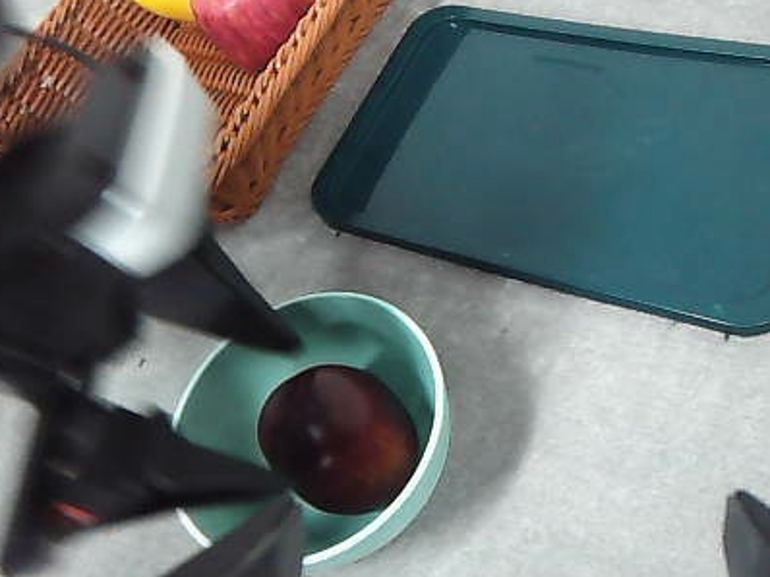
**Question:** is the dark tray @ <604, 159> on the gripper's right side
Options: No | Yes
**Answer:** Yes

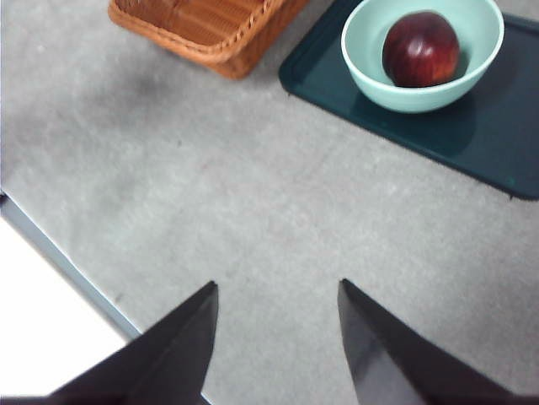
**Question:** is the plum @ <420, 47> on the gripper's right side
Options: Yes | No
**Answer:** Yes

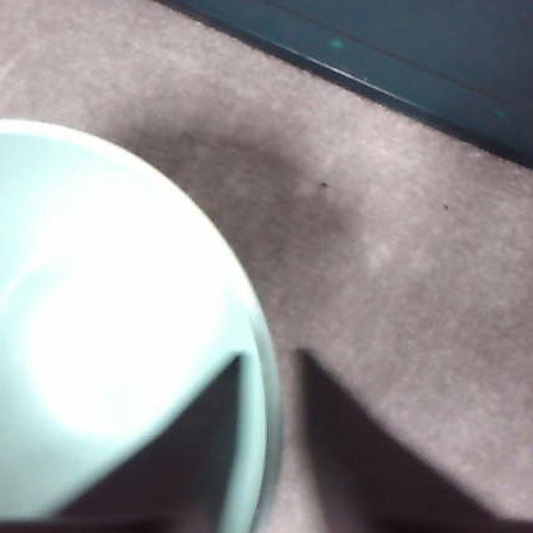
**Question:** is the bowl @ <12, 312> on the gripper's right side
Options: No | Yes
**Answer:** No

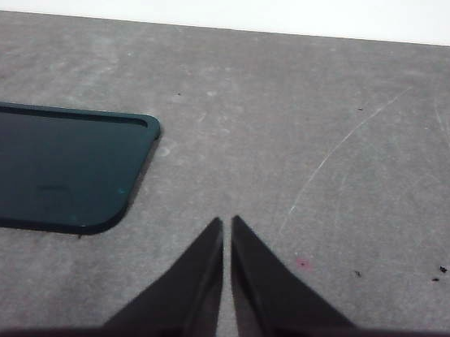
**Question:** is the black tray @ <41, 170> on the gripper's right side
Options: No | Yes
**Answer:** No

